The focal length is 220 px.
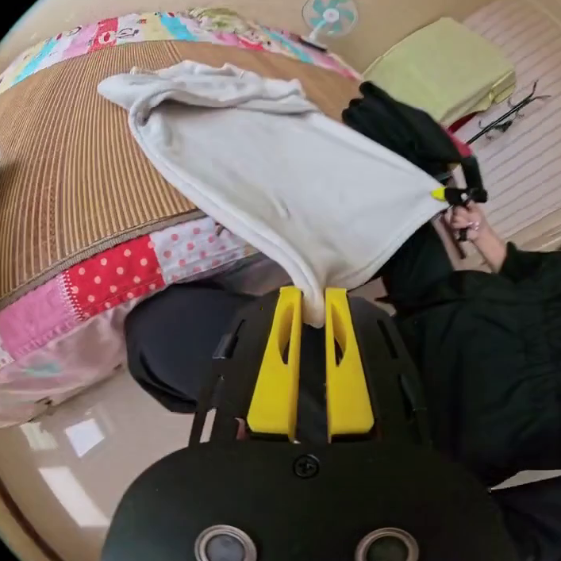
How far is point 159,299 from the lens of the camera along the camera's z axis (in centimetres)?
26.0

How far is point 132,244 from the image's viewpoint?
0.23 m

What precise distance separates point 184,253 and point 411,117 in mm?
759

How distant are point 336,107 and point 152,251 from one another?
0.76 metres

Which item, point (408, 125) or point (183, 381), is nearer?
point (183, 381)

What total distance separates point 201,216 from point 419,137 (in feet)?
2.18

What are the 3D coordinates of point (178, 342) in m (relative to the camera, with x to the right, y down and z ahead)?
(-0.121, 0.070, 0.246)

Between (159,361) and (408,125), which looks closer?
(159,361)

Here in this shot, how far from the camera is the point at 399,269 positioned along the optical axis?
0.57m

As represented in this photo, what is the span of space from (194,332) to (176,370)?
0.05 m

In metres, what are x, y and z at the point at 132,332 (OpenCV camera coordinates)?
(-0.183, 0.059, 0.242)

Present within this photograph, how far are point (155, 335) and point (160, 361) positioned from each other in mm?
31

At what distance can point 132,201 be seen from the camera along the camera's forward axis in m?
0.24

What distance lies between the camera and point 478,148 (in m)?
1.47

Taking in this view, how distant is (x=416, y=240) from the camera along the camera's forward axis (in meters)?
0.56

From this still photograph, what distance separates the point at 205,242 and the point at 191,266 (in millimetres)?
35

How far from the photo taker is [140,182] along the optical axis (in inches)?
10.14

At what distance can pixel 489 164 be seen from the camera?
1462mm

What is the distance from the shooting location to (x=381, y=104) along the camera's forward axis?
0.53 meters

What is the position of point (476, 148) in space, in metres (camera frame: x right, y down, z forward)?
(1.918, -1.414, 1.486)
